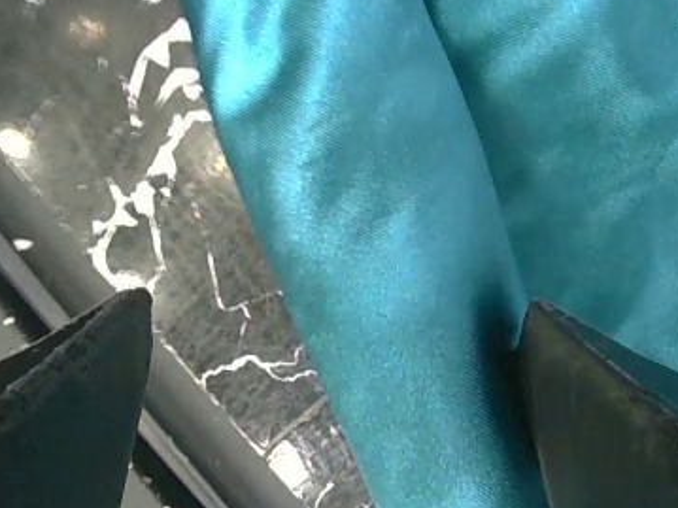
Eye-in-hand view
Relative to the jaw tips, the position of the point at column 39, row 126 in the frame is higher.
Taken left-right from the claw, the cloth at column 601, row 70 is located 6.2 centimetres right.
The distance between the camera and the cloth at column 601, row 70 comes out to 16.7 centimetres.
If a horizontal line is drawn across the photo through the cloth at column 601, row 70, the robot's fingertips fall below it.
